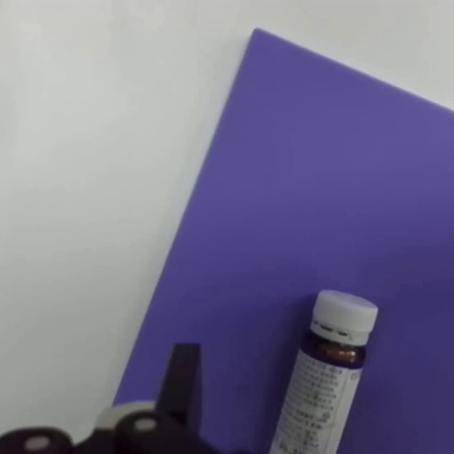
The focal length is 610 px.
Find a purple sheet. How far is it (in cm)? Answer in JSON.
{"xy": [369, 197], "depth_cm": 22.0}
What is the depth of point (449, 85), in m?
0.21
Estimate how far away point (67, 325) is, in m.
0.24
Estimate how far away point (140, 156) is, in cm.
22.0
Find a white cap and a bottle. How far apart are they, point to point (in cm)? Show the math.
White cap: pixel (344, 313), depth ≈ 21.1 cm
Bottle: pixel (326, 378), depth ≈ 21.3 cm
Difference across the image ≈ 2.3 cm
Depth difference = 21.3 - 21.1 = 0.2 cm
Straight-line distance = √(difference across the image² + depth difference²) = √(2.3² + 0.2²) = 2.3 cm
